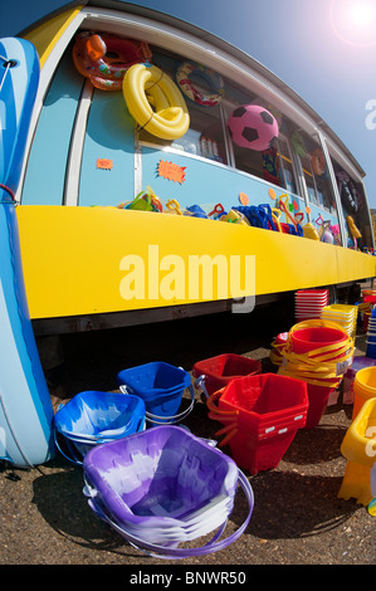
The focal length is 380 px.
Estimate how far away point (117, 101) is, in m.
1.600
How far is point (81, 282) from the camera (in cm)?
84.2
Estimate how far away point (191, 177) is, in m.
1.746
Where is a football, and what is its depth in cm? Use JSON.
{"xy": [253, 127], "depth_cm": 193.1}
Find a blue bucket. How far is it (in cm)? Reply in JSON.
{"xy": [97, 421], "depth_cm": 84.6}
